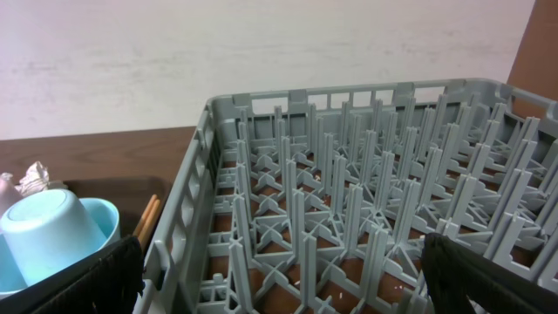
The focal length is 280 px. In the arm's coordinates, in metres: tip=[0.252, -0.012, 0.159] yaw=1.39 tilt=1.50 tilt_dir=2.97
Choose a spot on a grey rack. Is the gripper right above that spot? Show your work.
Grey rack: at (357, 196)
Spot straight below the gripper: below the picture
Offset right in the picture ≈ 0.068 m
Offset up in the picture ≈ 0.144 m
Picture right, in the arm's axes = (cos(yaw), sin(yaw)) = (cos(1.39), sin(1.39)) = (0.180, 0.984)
Picture up, in the arm's axes = (-sin(yaw), cos(yaw)) = (-0.984, 0.180)
Move = offset right · picture right + offset up · picture up = 0.068 · (0.180, 0.984) + 0.144 · (-0.984, 0.180) = (-0.129, 0.093) m
New position = tip + move = (0.252, -0.012) + (-0.129, 0.093) = (0.123, 0.081) m
Distance to move = √((-0.129)² + 0.093²) = 0.159 m
Lined up (within 0.02 m)? 0.159 ≥ 0.02, so no
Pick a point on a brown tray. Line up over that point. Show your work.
Brown tray: at (128, 191)
Spot straight below the gripper: below the picture
Offset right in the picture ≈ -0.230 m
Offset up in the picture ≈ 0.270 m
Picture right, in the arm's axes = (cos(yaw), sin(yaw)) = (cos(1.39), sin(1.39)) = (0.180, 0.984)
Picture up, in the arm's axes = (-sin(yaw), cos(yaw)) = (-0.984, 0.180)
Move = offset right · picture right + offset up · picture up = -0.230 · (0.180, 0.984) + 0.270 · (-0.984, 0.180) = (-0.307, -0.178) m
New position = tip + move = (0.252, -0.012) + (-0.307, -0.178) = (-0.055, -0.190) m
Distance to move = √((-0.307)² + (-0.178)²) = 0.355 m
Already lined up (within 0.02 m)? 0.355 ≥ 0.02, so no
